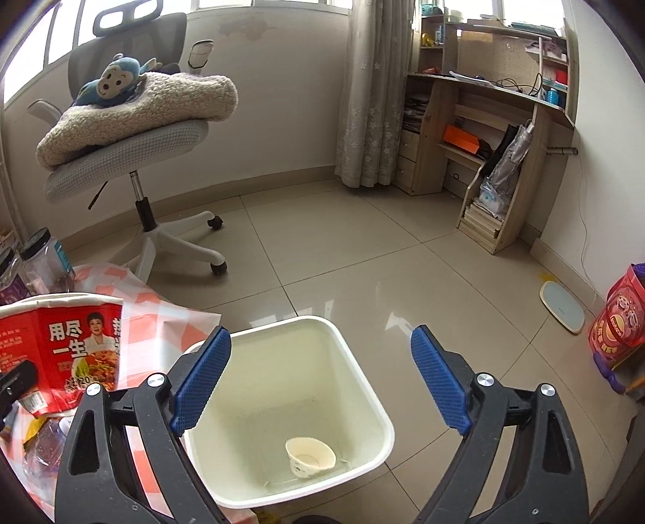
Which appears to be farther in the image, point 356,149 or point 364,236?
point 356,149

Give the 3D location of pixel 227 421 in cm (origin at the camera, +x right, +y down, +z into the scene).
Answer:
(-16.9, 28.0, 35.3)

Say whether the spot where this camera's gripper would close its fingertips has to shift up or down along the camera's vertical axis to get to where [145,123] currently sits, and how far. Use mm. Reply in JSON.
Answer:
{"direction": "up", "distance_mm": 341}

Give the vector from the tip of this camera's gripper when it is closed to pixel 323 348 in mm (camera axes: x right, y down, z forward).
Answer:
(1, 88, 219)

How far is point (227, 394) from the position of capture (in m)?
0.36

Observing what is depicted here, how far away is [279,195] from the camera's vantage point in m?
1.28

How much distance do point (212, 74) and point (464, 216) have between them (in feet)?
4.58

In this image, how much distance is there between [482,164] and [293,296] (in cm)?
108.8

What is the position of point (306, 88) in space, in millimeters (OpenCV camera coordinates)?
(-83, -938, 1089)

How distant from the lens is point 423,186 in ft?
4.40

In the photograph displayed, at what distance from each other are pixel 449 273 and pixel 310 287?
1.674 ft

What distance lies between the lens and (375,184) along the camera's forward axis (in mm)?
1421

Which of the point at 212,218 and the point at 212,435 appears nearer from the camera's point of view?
the point at 212,435

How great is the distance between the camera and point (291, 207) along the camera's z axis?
116.9 centimetres

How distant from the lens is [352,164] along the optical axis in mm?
1199

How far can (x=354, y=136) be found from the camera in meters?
1.10

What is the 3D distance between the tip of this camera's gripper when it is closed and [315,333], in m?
0.22

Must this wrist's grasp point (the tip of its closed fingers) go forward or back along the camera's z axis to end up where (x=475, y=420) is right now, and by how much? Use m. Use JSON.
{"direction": "back", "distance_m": 0.077}

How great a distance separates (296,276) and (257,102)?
922 millimetres

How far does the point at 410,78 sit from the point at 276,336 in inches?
56.92

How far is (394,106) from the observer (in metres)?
1.05

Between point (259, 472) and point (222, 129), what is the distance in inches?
52.70

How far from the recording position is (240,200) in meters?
1.24

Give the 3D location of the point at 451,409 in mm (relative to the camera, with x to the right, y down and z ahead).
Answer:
(45, 51, 68)

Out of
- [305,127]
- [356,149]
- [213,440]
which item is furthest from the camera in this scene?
[305,127]

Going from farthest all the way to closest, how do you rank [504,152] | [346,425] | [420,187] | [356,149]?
[420,187], [356,149], [504,152], [346,425]

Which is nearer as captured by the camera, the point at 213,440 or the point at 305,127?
the point at 213,440
